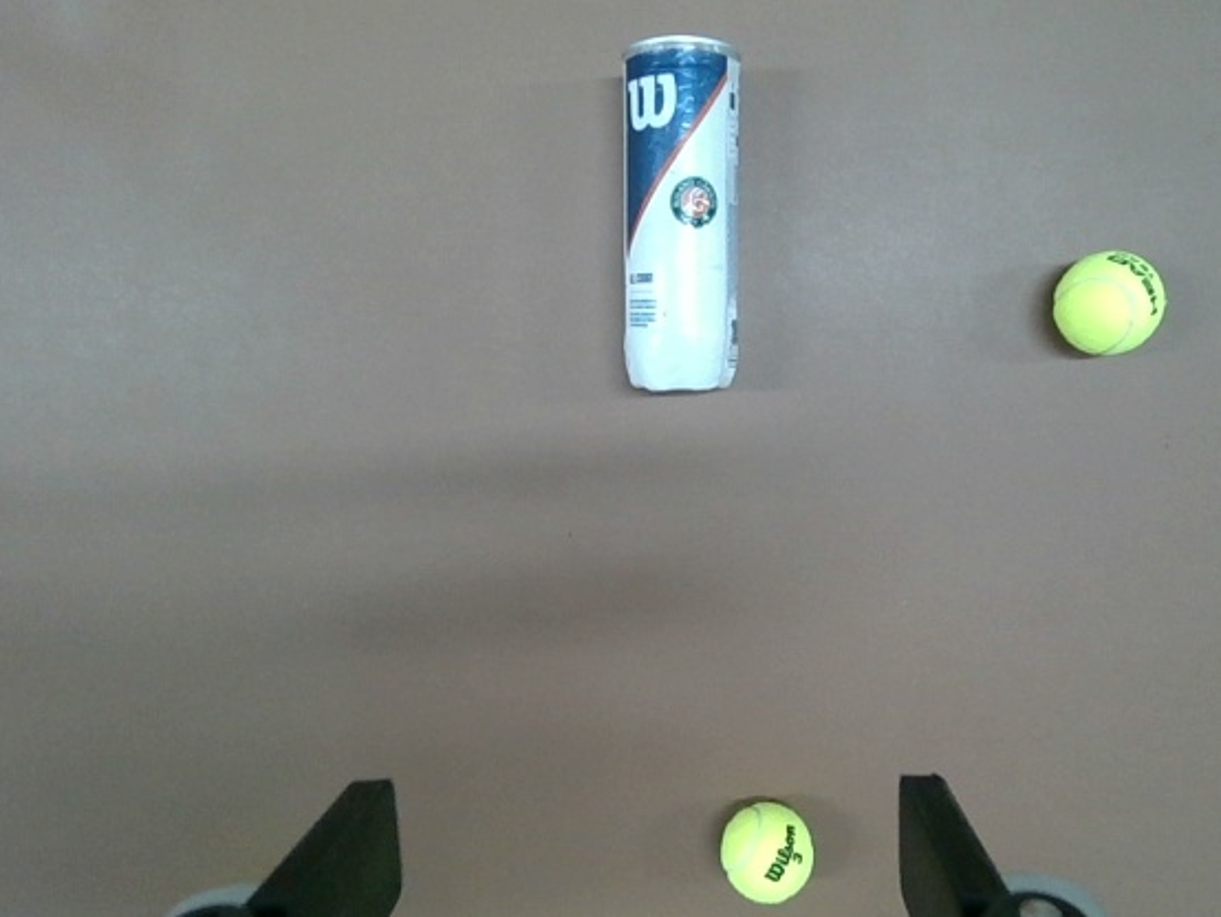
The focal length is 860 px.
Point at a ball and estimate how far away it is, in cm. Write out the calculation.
Pixel: (1109, 298)
Edges: (1054, 303), (1164, 303)
Span in pixels = 1164 - 1054 = 110 px
Real span ≈ 6.7 cm
Distance from the camera = focal length * real span / span in pixels = 860 * 6.7 / 110 = 52.4 cm
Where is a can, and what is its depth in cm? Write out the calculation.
Pixel: (679, 78)
Edges: (682, 36), (682, 391)
Span in pixels = 391 - 36 = 355 px
Real span ≈ 21.0 cm
Distance from the camera = focal length * real span / span in pixels = 860 * 21.0 / 355 = 50.9 cm
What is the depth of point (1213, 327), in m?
0.588
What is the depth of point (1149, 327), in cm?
55.0
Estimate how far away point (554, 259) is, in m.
0.595
